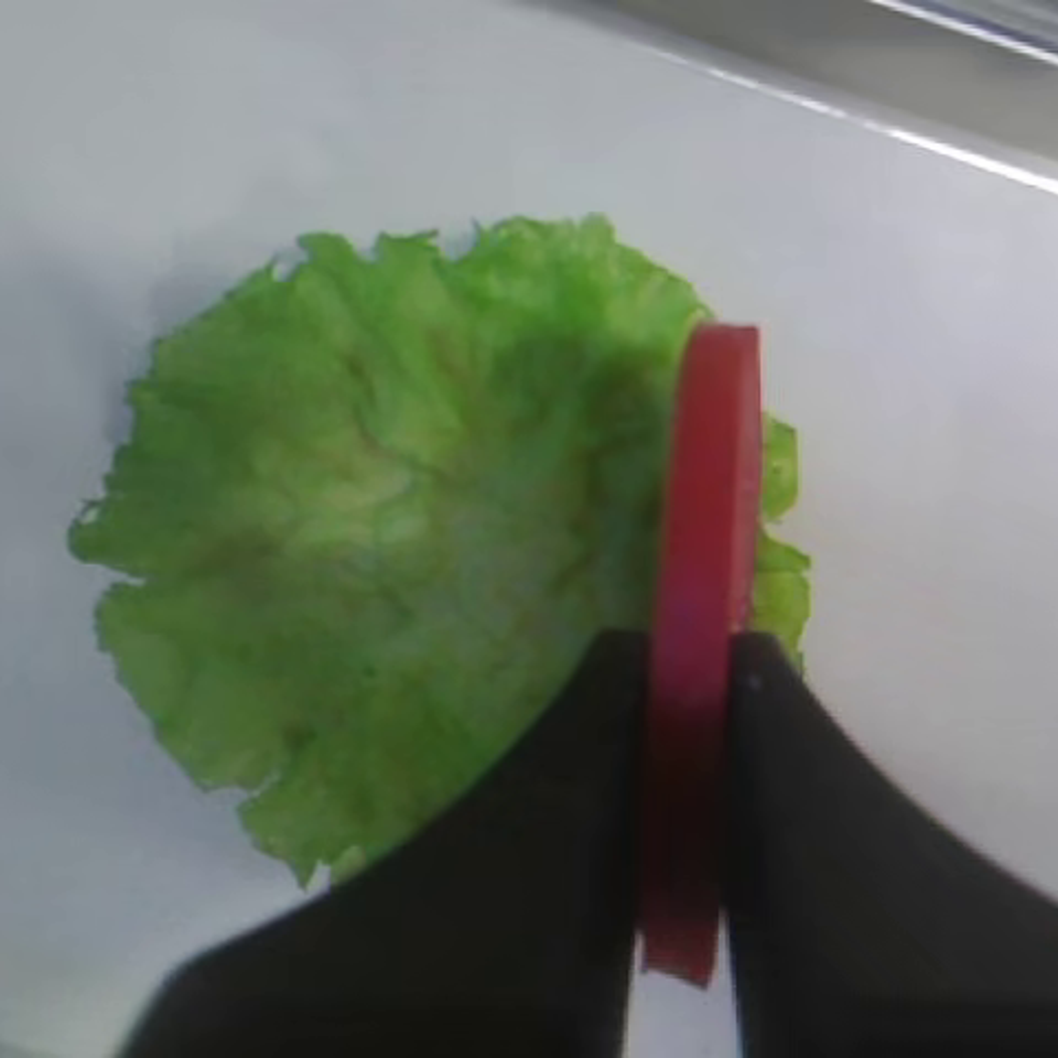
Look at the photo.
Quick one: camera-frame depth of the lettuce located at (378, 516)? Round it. 7 inches
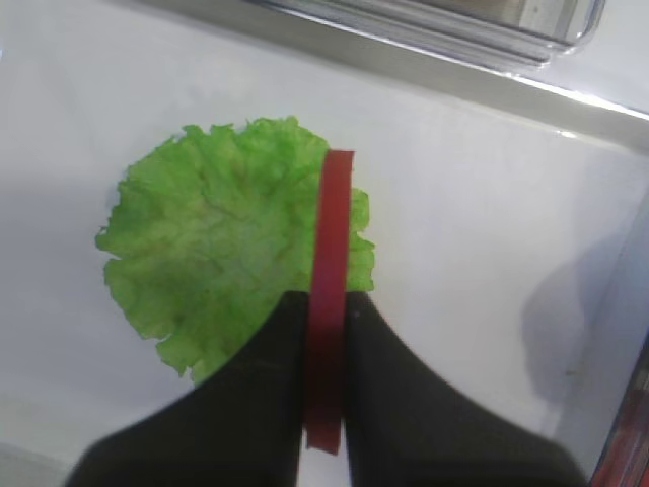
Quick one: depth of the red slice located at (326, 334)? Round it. 4 inches
